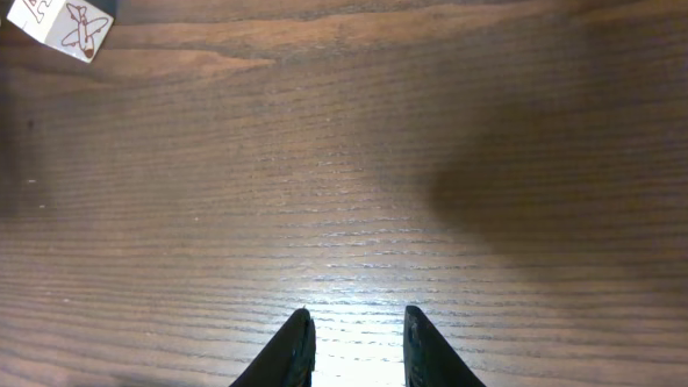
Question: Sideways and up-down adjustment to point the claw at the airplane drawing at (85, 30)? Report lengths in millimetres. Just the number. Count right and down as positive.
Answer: -147, -71

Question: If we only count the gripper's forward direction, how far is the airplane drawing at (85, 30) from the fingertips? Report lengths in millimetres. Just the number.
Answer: 153

